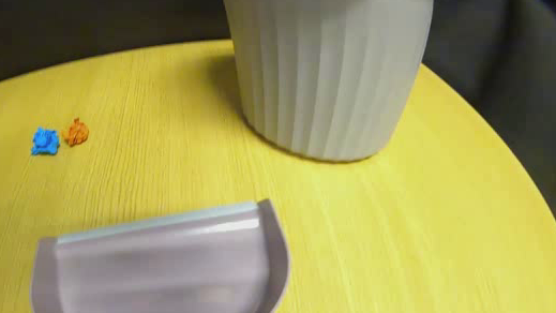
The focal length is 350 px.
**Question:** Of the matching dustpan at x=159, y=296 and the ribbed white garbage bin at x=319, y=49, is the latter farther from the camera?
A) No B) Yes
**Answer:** B

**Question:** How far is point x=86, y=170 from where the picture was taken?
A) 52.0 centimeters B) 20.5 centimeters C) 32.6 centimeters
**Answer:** C

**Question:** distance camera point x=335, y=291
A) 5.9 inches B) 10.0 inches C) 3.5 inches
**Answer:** B

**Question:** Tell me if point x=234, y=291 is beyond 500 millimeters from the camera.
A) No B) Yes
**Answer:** A

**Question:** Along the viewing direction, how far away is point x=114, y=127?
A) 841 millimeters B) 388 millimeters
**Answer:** B

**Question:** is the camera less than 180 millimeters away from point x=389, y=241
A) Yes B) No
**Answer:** B

